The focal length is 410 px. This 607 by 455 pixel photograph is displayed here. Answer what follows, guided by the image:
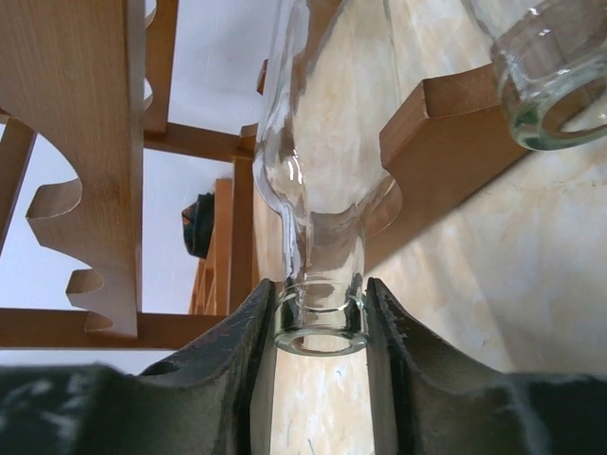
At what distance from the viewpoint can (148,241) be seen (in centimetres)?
65.8

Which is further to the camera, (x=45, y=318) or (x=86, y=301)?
(x=45, y=318)

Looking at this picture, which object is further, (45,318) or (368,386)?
(45,318)

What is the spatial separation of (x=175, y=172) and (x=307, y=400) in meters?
0.394

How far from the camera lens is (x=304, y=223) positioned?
0.433 feet

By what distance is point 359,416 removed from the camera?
214 millimetres

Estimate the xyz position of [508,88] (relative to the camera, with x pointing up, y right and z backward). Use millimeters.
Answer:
(29, 43, -82)

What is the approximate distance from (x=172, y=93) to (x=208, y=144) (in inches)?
4.02

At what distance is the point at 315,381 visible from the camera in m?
0.279

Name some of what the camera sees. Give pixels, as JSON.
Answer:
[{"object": "clear glass wine bottle", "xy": [324, 141]}]

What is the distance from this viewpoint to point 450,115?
0.109 meters

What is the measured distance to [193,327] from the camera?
36.6 cm

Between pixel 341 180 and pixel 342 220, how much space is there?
0.014 metres

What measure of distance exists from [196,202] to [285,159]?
471mm

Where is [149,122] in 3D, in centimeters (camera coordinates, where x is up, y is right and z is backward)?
(10.4, -15.2, -42.2)

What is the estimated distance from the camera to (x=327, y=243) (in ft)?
0.425

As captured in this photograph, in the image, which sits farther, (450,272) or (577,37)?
(450,272)

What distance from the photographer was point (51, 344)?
13.01 inches
